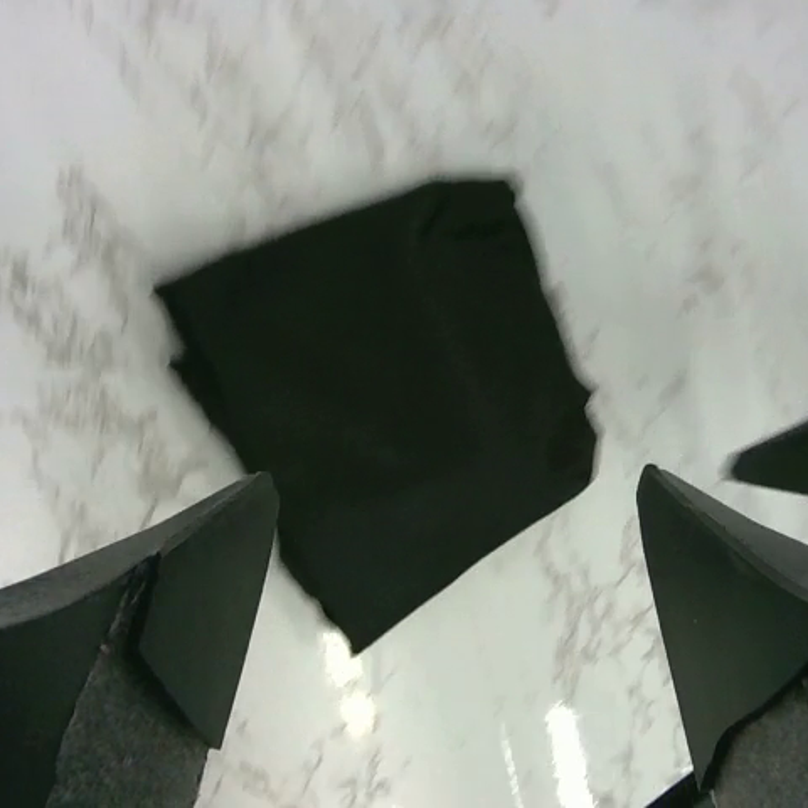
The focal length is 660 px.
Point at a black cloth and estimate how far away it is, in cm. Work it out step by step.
Pixel: (374, 354)
Edge pixels: (322, 222), (455, 577)
Size in pixels = sqrt((455 - 322)**2 + (577 - 222)**2) = 379 px
Actual size ~ 20.4 cm
Depth = focal length * actual size / size in pixels = 660 * 20.4 / 379 = 35.5 cm
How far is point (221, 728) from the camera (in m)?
0.12
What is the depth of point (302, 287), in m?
0.33
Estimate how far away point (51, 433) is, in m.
0.29
